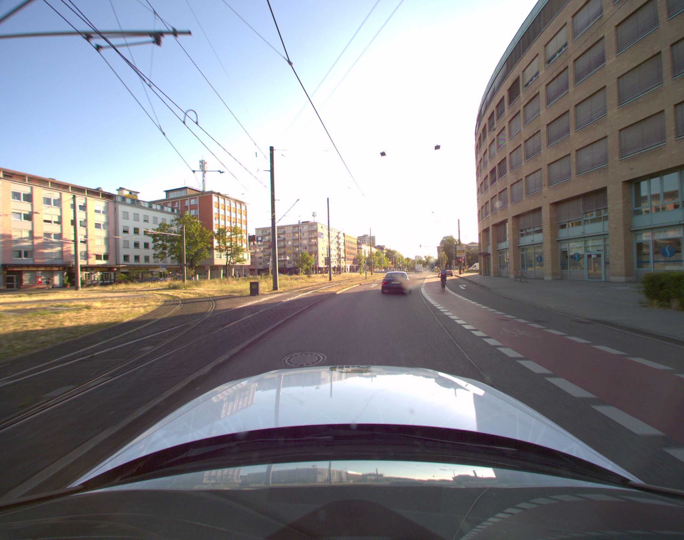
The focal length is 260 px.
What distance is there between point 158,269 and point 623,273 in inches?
2923

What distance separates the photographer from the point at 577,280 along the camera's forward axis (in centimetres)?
2039

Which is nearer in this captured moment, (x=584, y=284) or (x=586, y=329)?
(x=586, y=329)

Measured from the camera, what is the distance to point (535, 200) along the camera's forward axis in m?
24.5

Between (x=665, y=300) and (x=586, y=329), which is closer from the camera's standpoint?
(x=586, y=329)

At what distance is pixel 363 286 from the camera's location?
2393cm

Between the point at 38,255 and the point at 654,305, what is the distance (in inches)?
2678

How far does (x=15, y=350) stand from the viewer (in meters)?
5.24

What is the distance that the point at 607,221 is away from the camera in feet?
61.9

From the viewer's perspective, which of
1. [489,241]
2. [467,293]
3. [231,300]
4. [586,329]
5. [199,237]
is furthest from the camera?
[199,237]

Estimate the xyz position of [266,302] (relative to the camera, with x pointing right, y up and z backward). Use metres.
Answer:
(-4.08, -1.71, -13.01)

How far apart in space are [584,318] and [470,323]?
12.9 ft

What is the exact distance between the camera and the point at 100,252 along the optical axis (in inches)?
1919

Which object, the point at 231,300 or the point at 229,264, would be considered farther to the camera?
the point at 229,264

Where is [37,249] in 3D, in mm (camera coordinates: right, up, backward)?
(-49492, 3091, -40993)

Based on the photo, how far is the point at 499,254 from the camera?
33495 millimetres

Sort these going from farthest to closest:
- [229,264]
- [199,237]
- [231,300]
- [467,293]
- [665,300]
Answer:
[229,264] → [199,237] → [467,293] → [231,300] → [665,300]

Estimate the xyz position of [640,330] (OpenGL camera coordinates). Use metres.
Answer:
(6.89, -1.44, -6.01)

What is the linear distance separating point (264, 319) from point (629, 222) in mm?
23900

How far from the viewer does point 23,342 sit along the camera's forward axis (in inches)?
227

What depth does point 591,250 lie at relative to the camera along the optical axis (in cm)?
2022

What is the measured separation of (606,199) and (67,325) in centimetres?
3017

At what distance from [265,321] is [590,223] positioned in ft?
83.1
